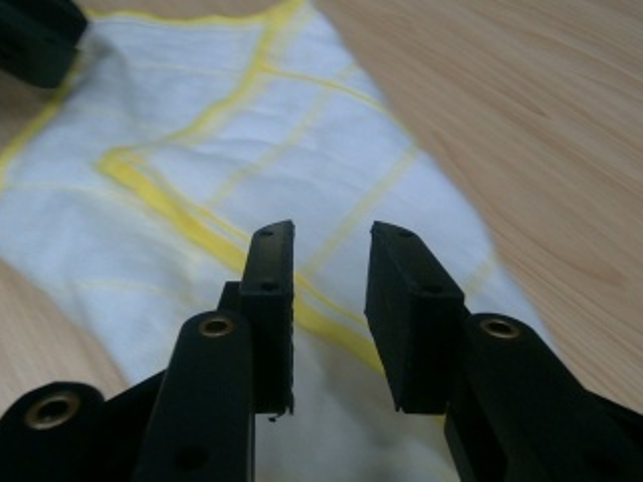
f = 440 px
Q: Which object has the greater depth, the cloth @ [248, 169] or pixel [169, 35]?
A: Pixel [169, 35].
